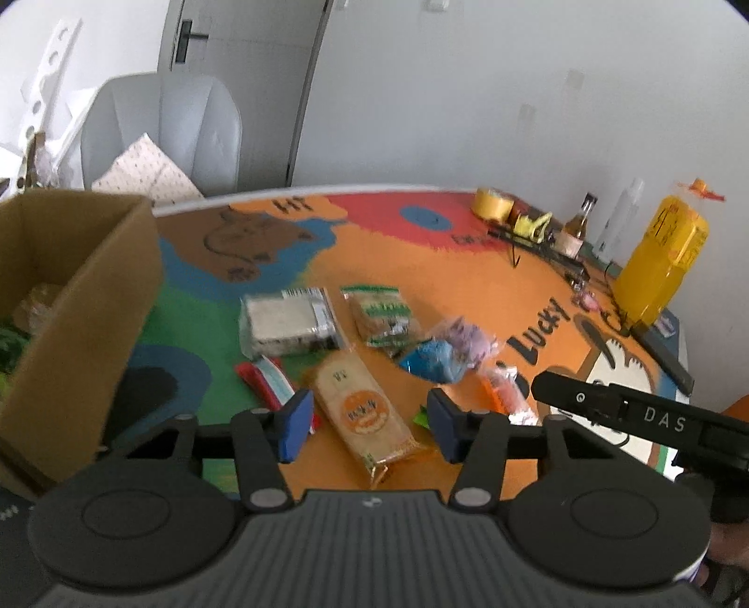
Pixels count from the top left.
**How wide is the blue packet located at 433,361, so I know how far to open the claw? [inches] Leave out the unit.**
1.3

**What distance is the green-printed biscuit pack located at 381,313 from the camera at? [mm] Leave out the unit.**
293

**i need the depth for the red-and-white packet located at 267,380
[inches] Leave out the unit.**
8.6

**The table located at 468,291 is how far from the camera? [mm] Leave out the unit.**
407

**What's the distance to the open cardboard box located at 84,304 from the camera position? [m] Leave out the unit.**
0.134

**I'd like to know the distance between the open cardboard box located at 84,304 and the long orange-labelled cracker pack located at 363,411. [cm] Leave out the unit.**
17.3

